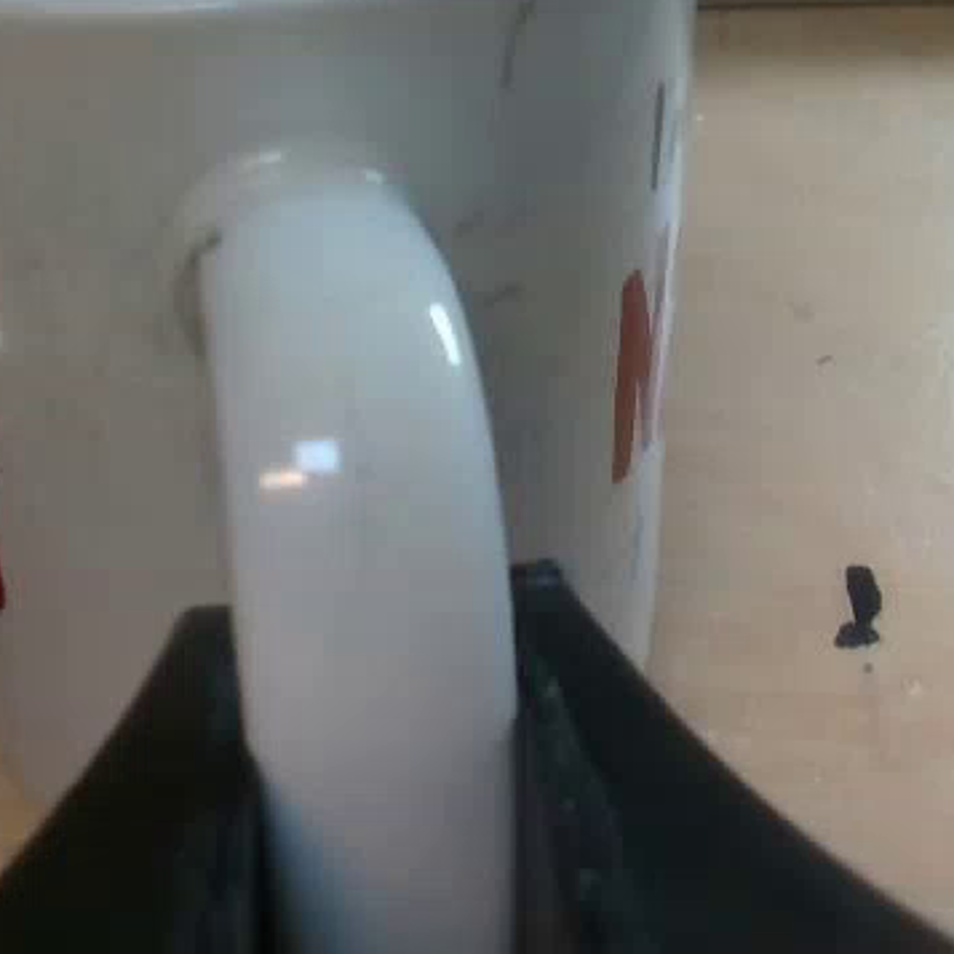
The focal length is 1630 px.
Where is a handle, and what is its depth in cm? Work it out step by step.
Pixel: (367, 546)
Edges: (233, 571), (505, 543)
Span in pixels = sqrt((505 - 233)**2 + (571 - 543)**2) = 273 px
Physical span ~ 1.6 cm
Distance = focal length * physical span / span in pixels = 1630 * 1.6 / 273 = 9.6 cm
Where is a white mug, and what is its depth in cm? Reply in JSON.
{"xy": [236, 57], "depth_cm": 11.0}
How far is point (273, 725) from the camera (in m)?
0.089
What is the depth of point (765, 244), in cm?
25.9
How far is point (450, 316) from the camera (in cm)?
10.0
